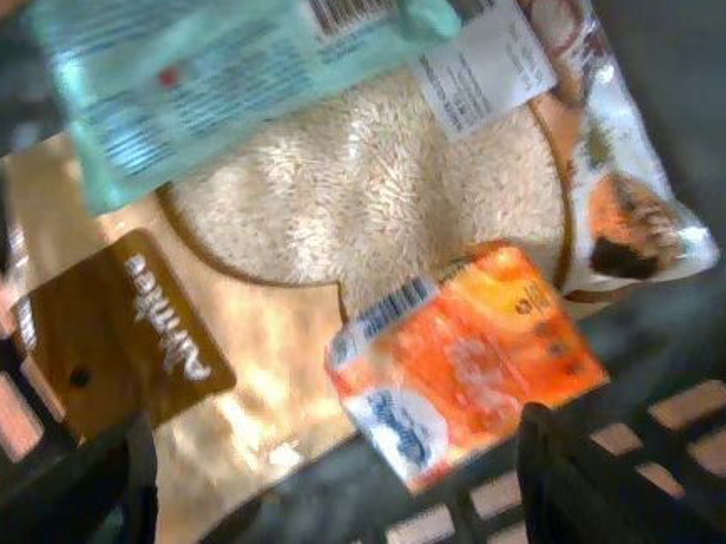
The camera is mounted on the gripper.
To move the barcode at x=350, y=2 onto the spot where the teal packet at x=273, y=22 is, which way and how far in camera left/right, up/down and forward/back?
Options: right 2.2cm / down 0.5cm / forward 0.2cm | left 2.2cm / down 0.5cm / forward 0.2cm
left 2.2cm / down 0.5cm / forward 0.2cm

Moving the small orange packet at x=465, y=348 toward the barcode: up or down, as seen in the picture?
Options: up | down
up

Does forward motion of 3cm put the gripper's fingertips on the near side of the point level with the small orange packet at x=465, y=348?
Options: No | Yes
Yes

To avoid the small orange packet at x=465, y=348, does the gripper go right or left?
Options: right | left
left

